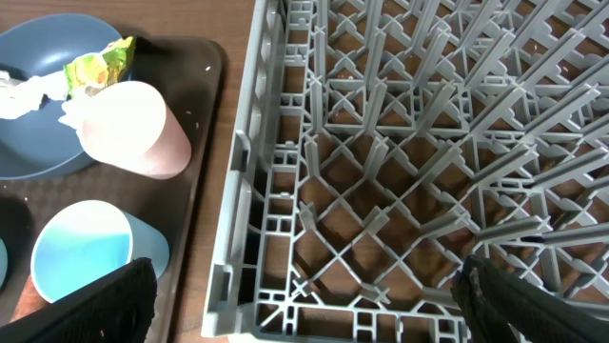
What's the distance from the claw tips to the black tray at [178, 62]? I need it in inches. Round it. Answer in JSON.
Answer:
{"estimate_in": 14}
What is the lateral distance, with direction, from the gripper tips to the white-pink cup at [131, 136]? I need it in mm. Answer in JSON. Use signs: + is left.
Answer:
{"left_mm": 155}
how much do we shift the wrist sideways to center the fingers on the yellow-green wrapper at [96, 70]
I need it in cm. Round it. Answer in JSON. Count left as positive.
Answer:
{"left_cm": 23}
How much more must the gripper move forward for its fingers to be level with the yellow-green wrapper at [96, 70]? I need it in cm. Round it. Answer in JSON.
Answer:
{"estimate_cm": 28}
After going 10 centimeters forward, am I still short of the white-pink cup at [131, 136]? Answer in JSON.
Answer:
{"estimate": true}
